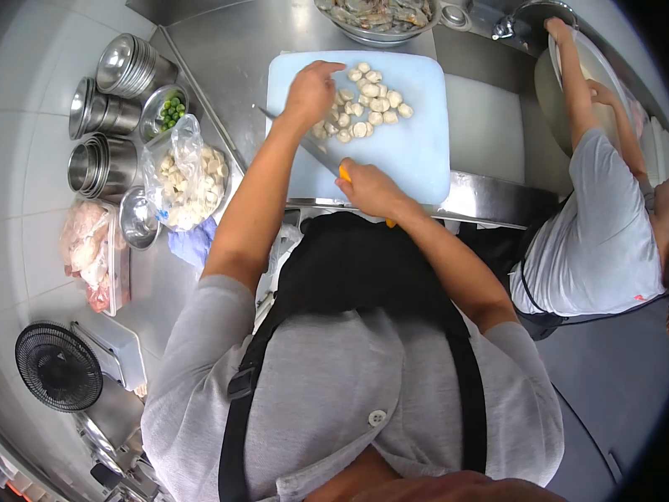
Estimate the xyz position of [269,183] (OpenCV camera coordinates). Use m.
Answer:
(-0.091, -0.095, 0.345)

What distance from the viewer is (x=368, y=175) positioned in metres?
0.398

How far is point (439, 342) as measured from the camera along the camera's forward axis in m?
0.210

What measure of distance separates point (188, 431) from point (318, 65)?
507 mm

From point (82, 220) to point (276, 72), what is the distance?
655mm

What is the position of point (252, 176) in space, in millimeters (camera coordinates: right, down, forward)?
(-115, -106, 341)

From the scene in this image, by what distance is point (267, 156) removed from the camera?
34.6cm

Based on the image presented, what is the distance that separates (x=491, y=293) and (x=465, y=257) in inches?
2.62

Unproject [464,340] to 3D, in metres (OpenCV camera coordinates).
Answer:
(0.127, 0.085, 0.214)

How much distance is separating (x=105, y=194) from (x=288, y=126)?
0.690 m

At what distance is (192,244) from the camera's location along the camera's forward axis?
0.555 metres

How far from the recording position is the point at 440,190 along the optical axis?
498 millimetres

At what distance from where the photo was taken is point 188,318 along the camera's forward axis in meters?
0.240

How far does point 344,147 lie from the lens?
1.593 feet

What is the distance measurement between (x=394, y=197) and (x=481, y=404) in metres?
0.307

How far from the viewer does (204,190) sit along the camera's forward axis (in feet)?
1.600

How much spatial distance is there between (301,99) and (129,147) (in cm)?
65.8

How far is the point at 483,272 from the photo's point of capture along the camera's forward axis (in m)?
0.336
